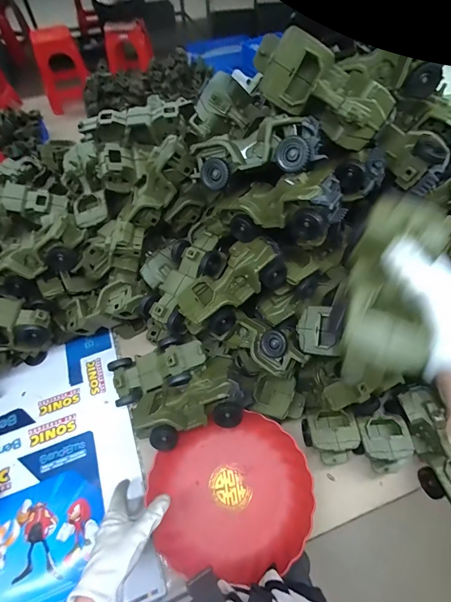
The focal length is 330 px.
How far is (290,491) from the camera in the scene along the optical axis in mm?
503

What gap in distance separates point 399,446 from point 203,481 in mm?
319

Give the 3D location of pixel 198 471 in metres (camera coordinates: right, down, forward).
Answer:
(-0.045, 0.286, 0.549)

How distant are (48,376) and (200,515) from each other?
1.296 feet

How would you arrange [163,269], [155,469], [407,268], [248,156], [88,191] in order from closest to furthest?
[407,268] < [248,156] < [155,469] < [163,269] < [88,191]

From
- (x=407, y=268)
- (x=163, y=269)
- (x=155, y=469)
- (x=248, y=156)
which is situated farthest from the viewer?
(x=163, y=269)

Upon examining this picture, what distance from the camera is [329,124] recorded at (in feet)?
1.500

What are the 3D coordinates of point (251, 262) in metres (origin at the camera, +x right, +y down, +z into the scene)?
(0.040, -0.060, 0.505)

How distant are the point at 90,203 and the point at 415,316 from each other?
625 millimetres

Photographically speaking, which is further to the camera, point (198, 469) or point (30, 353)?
point (30, 353)

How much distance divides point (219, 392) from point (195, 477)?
6.95 inches

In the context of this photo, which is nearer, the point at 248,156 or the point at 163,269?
the point at 248,156

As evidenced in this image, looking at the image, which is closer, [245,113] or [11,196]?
[245,113]

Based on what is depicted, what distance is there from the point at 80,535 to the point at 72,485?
0.247 feet

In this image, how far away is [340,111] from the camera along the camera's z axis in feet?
1.385

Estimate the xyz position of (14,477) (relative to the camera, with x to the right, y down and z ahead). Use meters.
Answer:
(-0.364, 0.303, 0.562)

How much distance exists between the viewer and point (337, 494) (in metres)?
0.542

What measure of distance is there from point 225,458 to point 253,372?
0.498 feet

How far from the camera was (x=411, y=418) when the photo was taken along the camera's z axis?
53.2 centimetres

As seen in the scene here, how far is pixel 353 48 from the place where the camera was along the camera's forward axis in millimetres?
460

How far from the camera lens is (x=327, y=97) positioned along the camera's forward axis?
0.424 m

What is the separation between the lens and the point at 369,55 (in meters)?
0.464

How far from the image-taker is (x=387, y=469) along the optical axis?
1.710 ft
